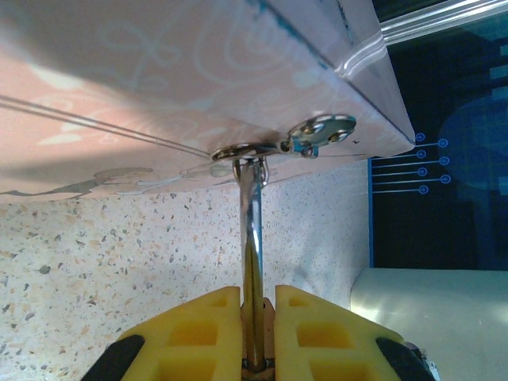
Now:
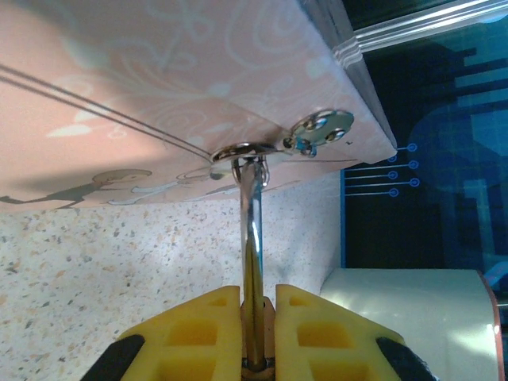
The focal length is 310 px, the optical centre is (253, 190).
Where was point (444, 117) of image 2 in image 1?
[477, 111]
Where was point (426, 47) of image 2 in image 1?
[458, 36]
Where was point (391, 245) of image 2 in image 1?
[421, 243]
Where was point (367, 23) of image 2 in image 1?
[394, 14]
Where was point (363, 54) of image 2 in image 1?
[389, 47]
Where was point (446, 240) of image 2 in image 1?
[479, 238]
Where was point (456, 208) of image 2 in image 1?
[490, 205]
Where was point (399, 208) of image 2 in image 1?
[429, 205]
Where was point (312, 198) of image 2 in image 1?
[341, 200]
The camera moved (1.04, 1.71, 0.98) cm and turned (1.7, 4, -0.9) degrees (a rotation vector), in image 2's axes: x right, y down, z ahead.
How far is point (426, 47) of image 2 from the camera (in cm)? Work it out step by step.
Match in image 1: (458, 36)
Lens distortion: small
With the camera's turn undone = (458, 36) rotated by (-1.7, -4, 0.9) degrees = (428, 56)
Shift in y = 56 - 47 = 9 px, too small to triangulate
Depth by eye ≈ 66.2 cm
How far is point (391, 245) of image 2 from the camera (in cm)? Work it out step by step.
Match in image 1: (421, 243)
Lens distortion: small
With the camera's turn undone = (421, 243) rotated by (-1.7, -4, 0.9) degrees = (394, 253)
Shift in y = 253 - 245 = 8 px, too small to triangulate
Depth by eye ≈ 59.8 cm
